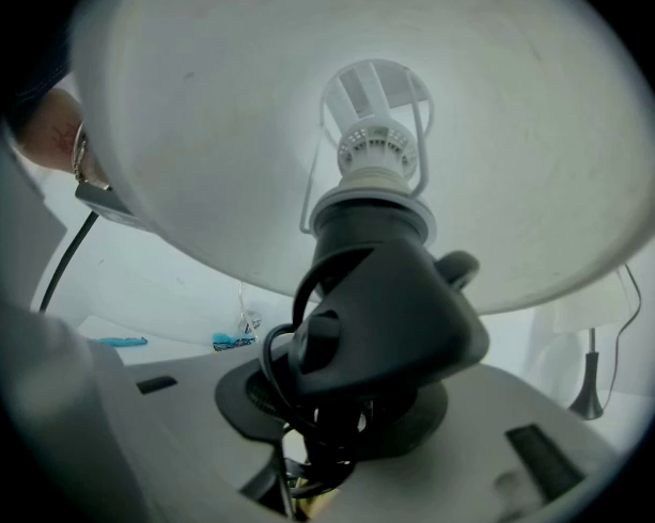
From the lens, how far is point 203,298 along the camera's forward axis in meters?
0.45

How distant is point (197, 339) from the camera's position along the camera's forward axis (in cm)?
41.4

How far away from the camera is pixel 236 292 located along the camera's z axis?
0.55m

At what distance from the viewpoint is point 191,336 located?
0.40m

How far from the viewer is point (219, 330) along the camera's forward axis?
482 mm

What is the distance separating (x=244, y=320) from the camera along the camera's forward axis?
545mm

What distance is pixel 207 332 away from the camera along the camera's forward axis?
1.471ft

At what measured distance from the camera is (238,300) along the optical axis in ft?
1.82
